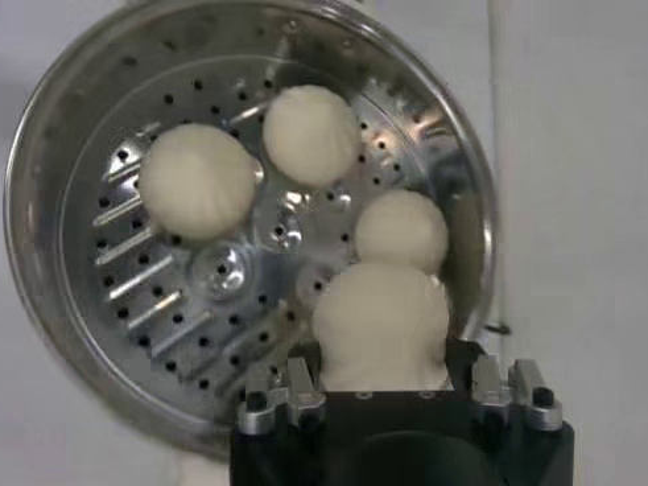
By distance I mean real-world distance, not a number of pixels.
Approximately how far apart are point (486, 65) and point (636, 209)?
33.2 centimetres

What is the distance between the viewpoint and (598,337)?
1.326 feet

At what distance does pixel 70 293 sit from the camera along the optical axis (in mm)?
275

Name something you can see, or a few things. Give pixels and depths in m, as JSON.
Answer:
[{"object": "held baozi", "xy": [382, 324], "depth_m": 0.225}, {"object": "basket", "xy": [53, 159], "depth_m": 0.262}]

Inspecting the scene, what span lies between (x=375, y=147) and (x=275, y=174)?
0.285 ft

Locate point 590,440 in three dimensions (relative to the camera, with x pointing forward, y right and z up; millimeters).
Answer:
(397, 261, -193)

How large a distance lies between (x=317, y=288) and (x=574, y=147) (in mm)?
353

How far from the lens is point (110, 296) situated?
290mm

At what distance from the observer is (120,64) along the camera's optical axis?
289mm

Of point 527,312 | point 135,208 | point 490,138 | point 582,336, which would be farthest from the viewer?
point 490,138

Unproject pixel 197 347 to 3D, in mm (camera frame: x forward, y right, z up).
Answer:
(298, -84, -70)

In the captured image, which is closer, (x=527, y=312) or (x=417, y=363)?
(x=417, y=363)

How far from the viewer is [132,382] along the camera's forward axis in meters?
0.275

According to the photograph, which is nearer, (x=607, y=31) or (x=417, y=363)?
(x=417, y=363)

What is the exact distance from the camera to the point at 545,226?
0.494 metres

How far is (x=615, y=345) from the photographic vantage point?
38.6cm

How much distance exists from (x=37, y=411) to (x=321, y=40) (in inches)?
15.44

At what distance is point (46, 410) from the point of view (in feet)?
1.307
